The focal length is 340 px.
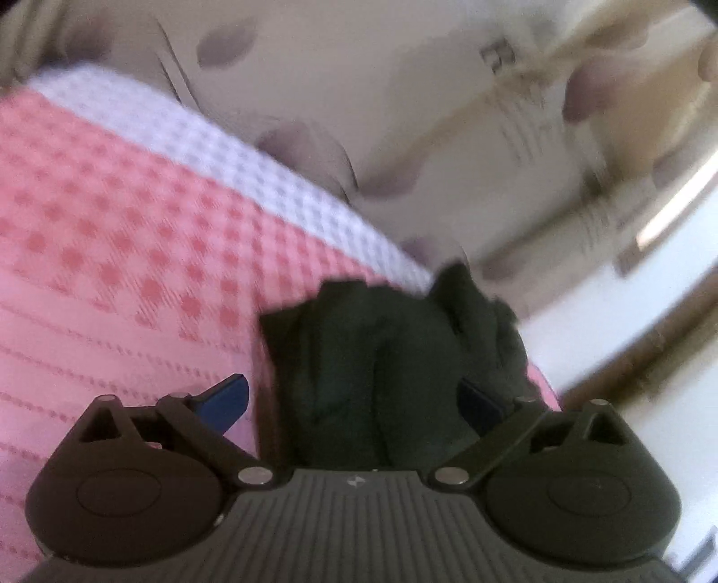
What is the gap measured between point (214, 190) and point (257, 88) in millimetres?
151

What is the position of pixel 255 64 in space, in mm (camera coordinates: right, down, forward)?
(-106, -250, 282)

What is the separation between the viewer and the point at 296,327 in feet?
0.639

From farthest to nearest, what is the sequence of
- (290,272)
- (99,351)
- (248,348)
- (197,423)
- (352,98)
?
(352,98) > (290,272) > (248,348) > (99,351) > (197,423)

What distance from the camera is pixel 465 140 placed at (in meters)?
0.333

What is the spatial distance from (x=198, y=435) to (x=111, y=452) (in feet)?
0.078

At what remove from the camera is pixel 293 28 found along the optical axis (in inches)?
10.16

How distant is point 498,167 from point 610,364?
3.568ft

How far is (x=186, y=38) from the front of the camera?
239 millimetres

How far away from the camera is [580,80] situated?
24.1cm

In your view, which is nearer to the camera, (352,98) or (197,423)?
(197,423)

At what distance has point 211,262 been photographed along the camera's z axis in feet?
0.665

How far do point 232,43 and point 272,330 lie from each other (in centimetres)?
30.6

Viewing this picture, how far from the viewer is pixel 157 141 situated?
22.8 cm

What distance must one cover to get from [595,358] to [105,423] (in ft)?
4.024

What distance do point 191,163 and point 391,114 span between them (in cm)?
22.5

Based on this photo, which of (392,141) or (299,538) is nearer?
(299,538)

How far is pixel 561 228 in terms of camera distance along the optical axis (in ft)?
1.464

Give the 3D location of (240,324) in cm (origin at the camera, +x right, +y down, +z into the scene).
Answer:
(-6.8, 1.7, 19.1)

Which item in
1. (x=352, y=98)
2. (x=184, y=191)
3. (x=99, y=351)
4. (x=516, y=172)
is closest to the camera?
(x=99, y=351)

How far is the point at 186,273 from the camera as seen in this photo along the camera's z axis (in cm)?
18.2

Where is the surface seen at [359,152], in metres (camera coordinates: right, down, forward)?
(0.006, -0.173, 0.373)

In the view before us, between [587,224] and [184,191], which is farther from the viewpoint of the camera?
[587,224]
